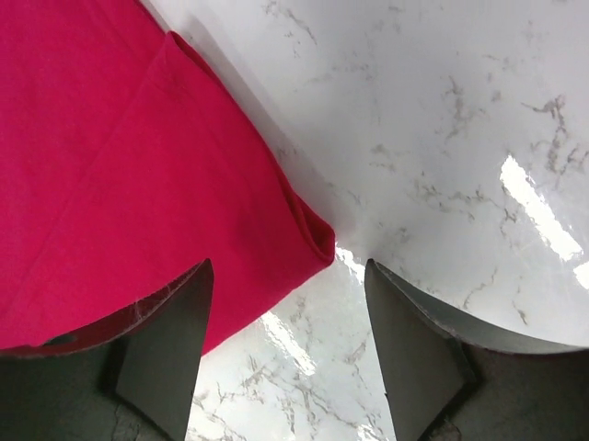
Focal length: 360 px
**What lateral correction lines the TCP up with the red cloth at (138, 175)? Use a full sentence.**
The lateral shift required before the jaws line up with the red cloth at (138, 175) is 0.073 m left.

**If the end effector travels 0.03 m straight along where it's pointed, does it stop short of the red cloth at (138, 175)? (yes/no)**
Yes.

